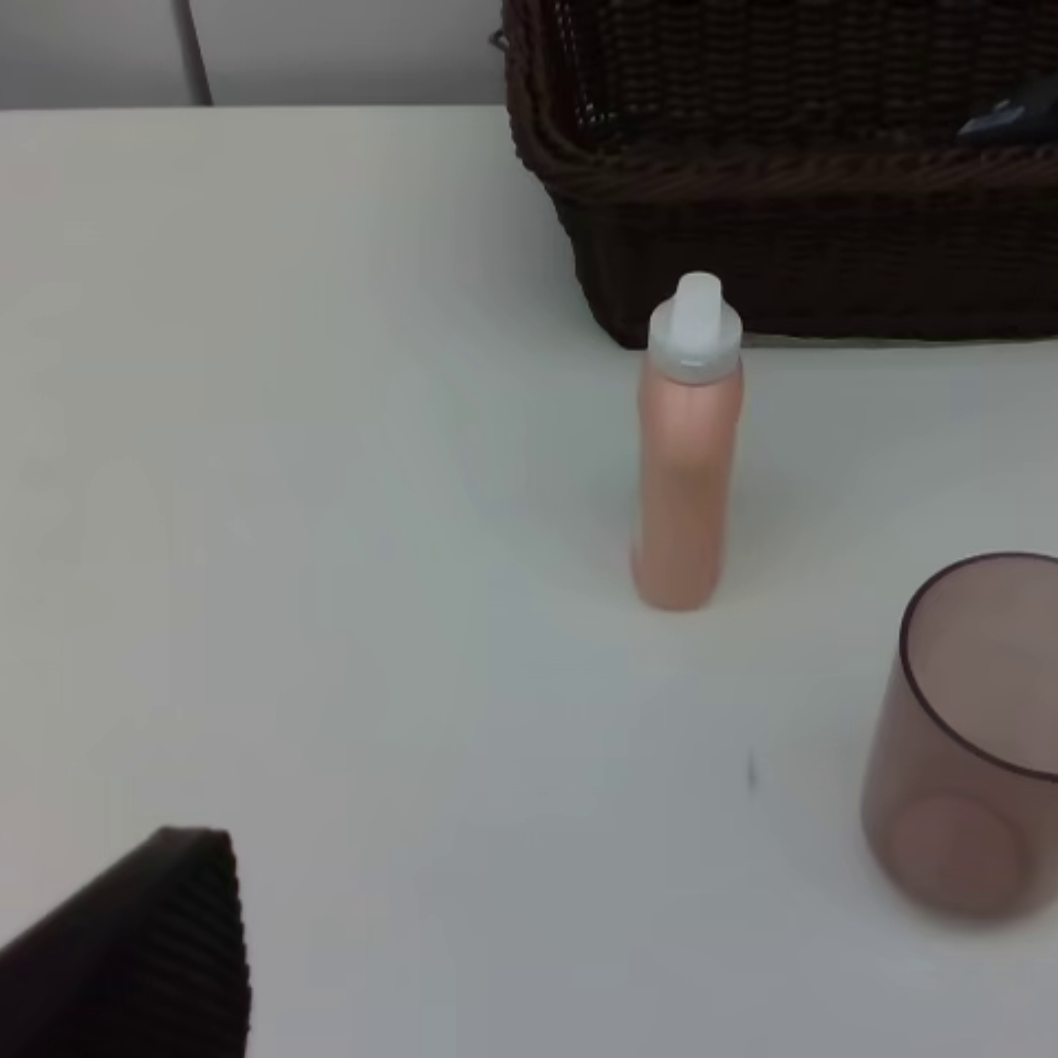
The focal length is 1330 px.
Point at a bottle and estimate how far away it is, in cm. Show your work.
Location: (688, 455)
Endpoints: (641, 436), (733, 447)
Size in pixels = sqrt((733 - 641)^2 + (447 - 436)^2) = 93 px
Real size ≈ 2.9 cm
Distance = focal length * real size / size in pixels = 1330 * 2.9 / 93 = 41.5 cm
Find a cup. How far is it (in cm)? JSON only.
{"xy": [1019, 735], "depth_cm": 40.1}
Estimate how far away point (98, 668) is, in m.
0.446
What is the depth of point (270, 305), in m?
0.565
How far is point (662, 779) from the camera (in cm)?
42.9
